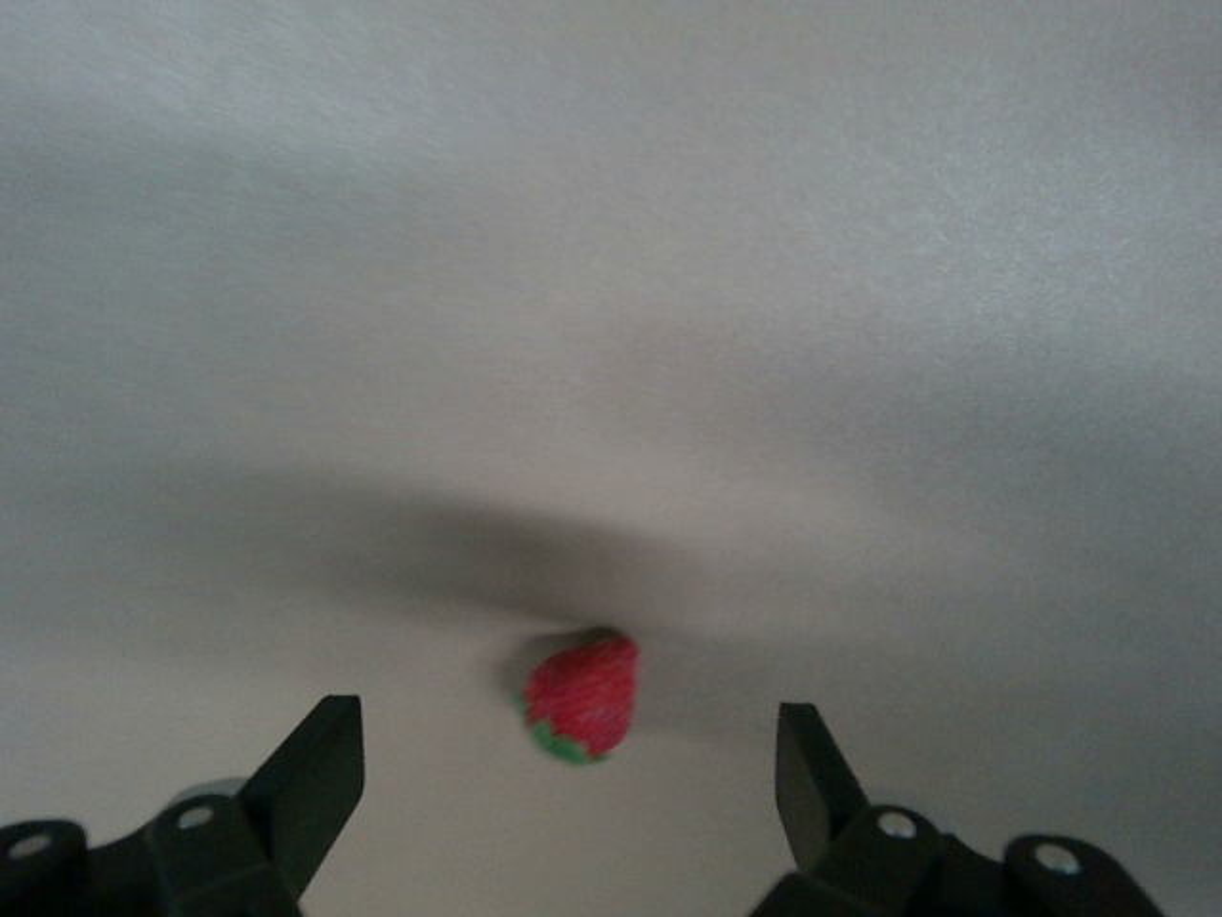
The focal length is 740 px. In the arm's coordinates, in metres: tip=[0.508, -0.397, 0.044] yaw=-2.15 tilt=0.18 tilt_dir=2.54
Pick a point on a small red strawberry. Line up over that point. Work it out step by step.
Small red strawberry: at (579, 696)
Going straight down, the gripper lands at: (580, 650)
Error right in the image ≈ -0.001 m
Error up in the image ≈ -0.010 m
Image right, in the arm's axes = (cos(yaw), sin(yaw)) = (cos(-2.15), sin(-2.15)) = (-0.547, -0.837)
Image up, in the arm's axes = (-sin(yaw), cos(yaw)) = (0.837, -0.547)
Move = error right · image right + error up · image up = -0.001 · (-0.547, -0.837) + (-0.010) · (0.837, -0.547) = (-0.008, 0.006) m
Goal = tip + move = (0.508, -0.397) + (-0.008, 0.006) = (0.500, -0.391) m
Distance to move = √((-0.008)² + 0.006²) = 0.010 m
Lined up before the move (within 0.02 m)? 0.010 < 0.02, so yes
